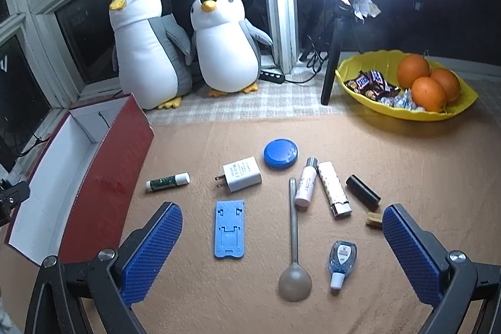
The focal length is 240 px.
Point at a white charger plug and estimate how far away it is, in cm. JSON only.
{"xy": [242, 173], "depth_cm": 32.1}
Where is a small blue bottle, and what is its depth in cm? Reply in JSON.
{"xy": [343, 253], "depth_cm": 23.7}
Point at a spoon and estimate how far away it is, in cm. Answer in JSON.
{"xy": [294, 283], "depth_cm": 22.7}
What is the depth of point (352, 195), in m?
0.31
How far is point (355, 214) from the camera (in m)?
0.29
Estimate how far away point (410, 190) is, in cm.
30.1
